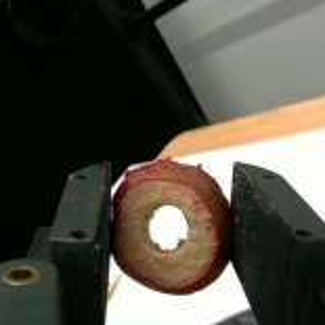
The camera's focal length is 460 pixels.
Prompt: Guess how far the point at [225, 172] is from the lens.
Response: 47.2 centimetres.

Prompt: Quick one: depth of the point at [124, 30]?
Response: 157.2 centimetres.

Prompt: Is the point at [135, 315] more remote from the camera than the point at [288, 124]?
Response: Nope.

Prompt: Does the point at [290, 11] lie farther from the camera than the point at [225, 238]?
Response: Yep.

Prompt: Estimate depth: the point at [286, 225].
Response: 7.8 centimetres.

